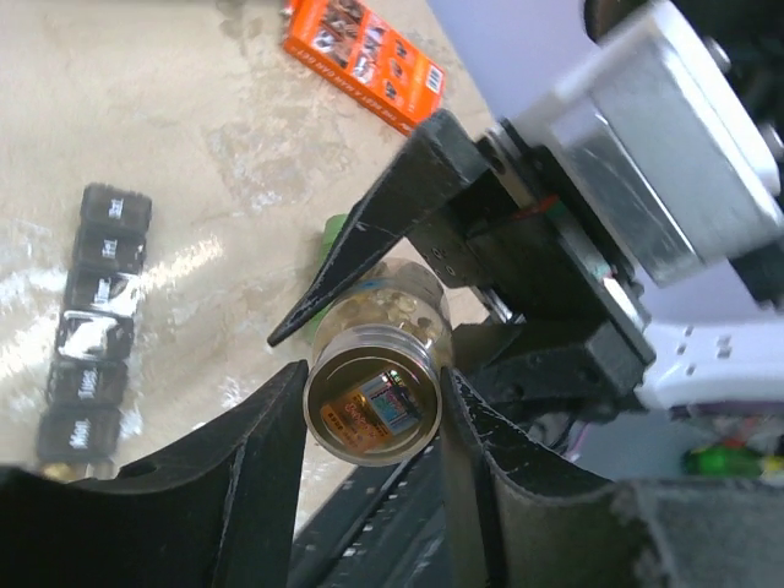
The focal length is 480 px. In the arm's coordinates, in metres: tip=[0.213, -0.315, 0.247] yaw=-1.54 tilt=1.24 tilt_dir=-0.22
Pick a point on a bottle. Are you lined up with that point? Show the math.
Bottle: pixel (382, 343)
Where the gripper would land if lowered straight down: (184, 418)
Offset right in the image ≈ -0.009 m (as if seen from straight overhead; perspective puts the point's pixel right of the landing spot)
Offset up in the image ≈ 0.006 m
Image right, in the arm's axes = (cos(yaw), sin(yaw)) = (cos(-1.54), sin(-1.54)) = (0.031, -1.000)
Image up, in the arm's axes = (-sin(yaw), cos(yaw)) = (1.000, 0.031)
Move = offset right × image right + offset up × image up = -0.009 × (0.031, -1.000) + 0.006 × (1.000, 0.031) = (0.006, 0.009) m
New position = tip + move = (0.213, -0.315) + (0.006, 0.009) = (0.219, -0.306) m
Distance to move = √(0.006² + 0.009²) = 0.011 m
Lined up (within 0.02 m)? 0.011 < 0.02, so yes
